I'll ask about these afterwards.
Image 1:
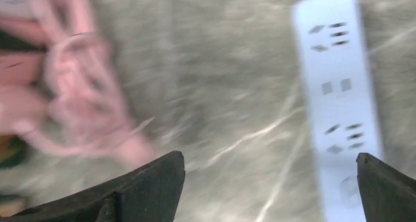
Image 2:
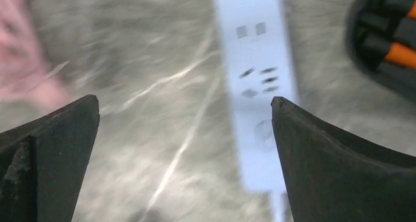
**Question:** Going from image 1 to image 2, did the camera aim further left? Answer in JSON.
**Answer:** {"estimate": "no"}

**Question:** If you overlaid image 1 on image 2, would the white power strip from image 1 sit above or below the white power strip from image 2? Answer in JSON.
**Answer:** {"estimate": "below"}

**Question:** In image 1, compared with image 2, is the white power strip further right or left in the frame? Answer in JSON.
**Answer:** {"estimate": "right"}

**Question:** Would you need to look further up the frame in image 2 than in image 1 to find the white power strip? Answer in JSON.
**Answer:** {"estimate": "yes"}

